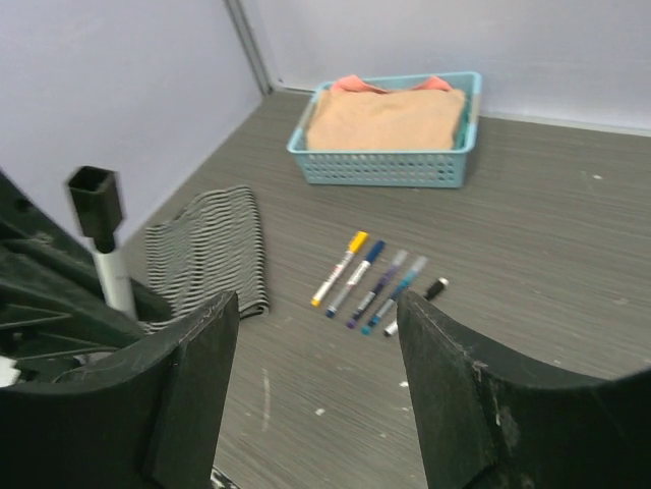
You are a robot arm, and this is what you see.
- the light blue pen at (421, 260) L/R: right
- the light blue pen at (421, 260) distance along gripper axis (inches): 10.6
